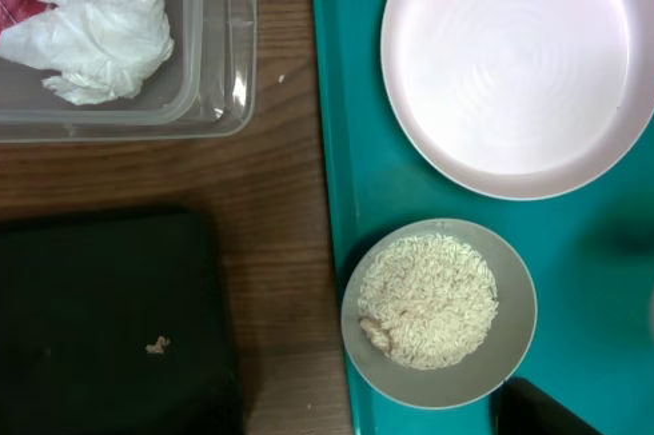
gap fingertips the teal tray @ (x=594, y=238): 273 mm
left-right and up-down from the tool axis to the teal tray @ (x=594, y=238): Right 161 mm / down 63 mm
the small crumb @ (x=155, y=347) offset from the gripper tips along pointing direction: 161 mm
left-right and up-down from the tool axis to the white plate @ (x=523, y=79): Right 101 mm / up 43 mm
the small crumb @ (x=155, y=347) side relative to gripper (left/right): Left
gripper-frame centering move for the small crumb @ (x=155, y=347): Left 148 mm / down 122 mm
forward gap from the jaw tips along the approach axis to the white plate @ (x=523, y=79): 237 mm
